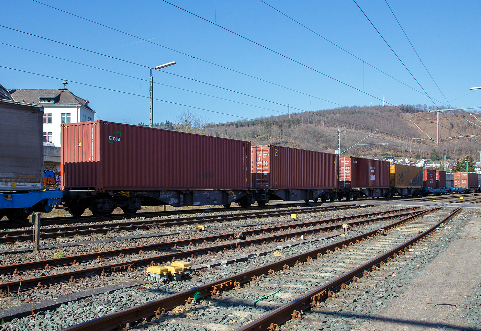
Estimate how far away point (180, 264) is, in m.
5.727
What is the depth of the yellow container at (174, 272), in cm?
553.5
